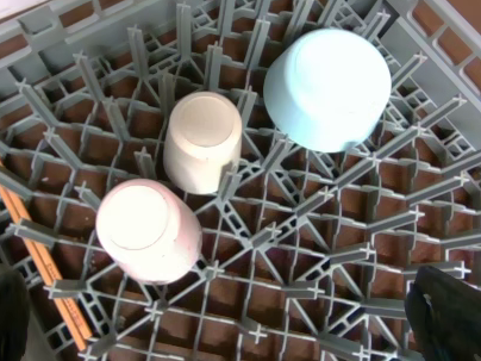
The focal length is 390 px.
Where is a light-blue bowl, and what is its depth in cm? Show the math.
Position in the image: (328, 78)
Opposite edges: (285, 134), (373, 47)
Size in pixels = √((373 − 285)² + (134 − 47)²) = 124 px
Actual size ≈ 11.1 cm
Distance = focal length × actual size ÷ size in pixels = 390 × 11.1 ÷ 124 = 34.9 cm
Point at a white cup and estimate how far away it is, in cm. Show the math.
Position in the image: (148, 224)
Opposite edges: (117, 262), (180, 199)
Size in pixels = √((180 − 117)² + (262 − 199)²) = 89 px
Actual size ≈ 5.8 cm
Distance = focal length × actual size ÷ size in pixels = 390 × 5.8 ÷ 89 = 25.4 cm
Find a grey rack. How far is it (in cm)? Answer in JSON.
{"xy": [447, 197], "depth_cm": 39.1}
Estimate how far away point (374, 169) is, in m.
0.394
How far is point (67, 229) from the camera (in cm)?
37.3
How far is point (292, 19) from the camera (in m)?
0.404
